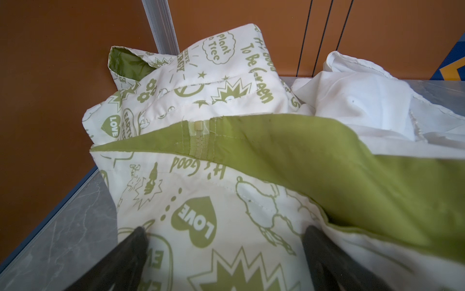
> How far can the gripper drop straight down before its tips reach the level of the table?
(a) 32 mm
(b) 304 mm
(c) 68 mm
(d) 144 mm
(c) 68 mm
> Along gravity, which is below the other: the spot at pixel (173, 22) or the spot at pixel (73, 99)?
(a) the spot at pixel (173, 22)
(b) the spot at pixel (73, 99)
(b) the spot at pixel (73, 99)
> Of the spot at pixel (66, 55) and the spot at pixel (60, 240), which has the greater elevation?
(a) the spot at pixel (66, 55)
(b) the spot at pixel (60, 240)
(a) the spot at pixel (66, 55)
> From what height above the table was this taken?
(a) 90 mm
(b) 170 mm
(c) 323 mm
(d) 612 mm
(b) 170 mm
